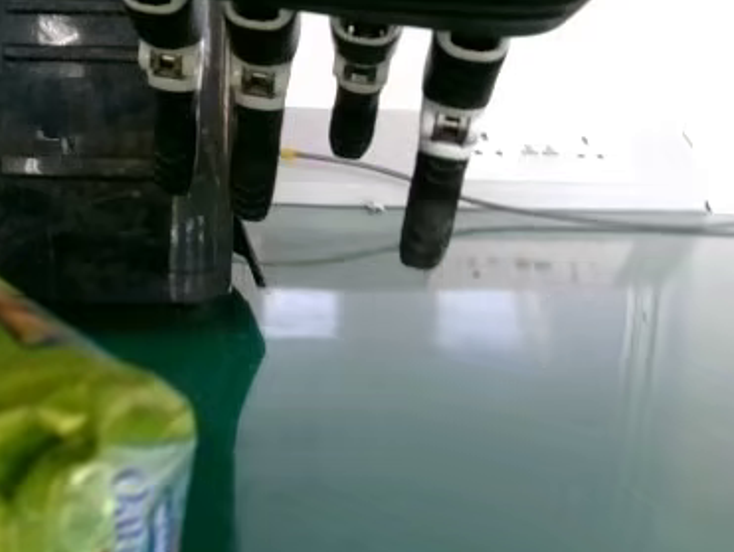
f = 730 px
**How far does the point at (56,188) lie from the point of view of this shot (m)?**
0.257m.

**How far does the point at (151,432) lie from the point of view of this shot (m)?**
0.099m.

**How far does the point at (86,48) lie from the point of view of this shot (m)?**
0.248m.

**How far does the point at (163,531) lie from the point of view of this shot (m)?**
0.105m.

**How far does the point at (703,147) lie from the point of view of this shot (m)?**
0.820m.

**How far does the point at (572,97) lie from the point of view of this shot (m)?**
0.828m.

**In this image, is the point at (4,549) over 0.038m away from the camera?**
Yes.

